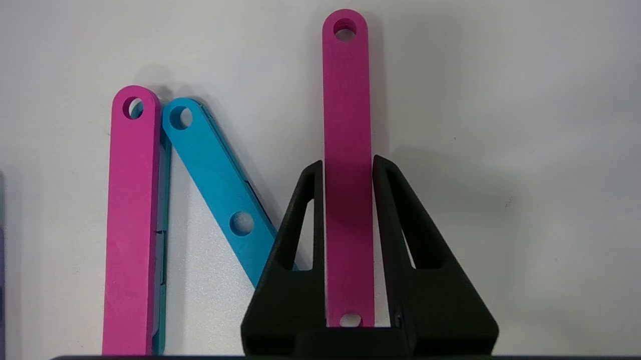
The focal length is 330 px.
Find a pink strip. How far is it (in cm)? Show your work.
Position in the image: (346, 54)
Edge pixels: (325, 168), (371, 167)
Apparent span = sqrt((371 - 325)^2 + (168 - 167)^2) = 46 px
Real span: about 1.7 cm
Depth = focal length * real span / apparent span = 330 * 1.7 / 46 = 12.2 cm
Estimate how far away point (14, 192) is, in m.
0.153
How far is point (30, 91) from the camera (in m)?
0.152
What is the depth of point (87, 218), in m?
0.148
